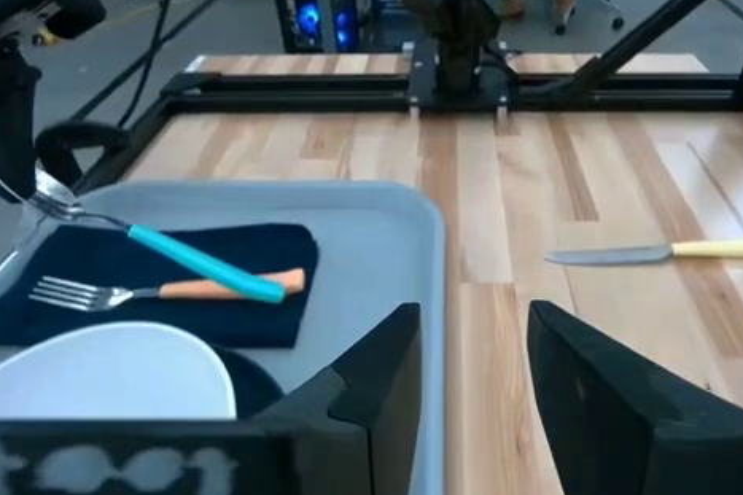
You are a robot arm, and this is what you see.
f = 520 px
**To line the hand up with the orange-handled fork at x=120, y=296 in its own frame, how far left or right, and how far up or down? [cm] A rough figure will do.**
left 25, down 12

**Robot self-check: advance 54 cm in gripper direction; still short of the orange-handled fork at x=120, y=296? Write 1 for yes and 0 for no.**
0

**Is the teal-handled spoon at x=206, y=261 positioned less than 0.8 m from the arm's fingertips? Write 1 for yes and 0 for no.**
1

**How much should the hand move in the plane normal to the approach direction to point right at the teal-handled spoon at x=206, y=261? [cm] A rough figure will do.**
left 18, down 10

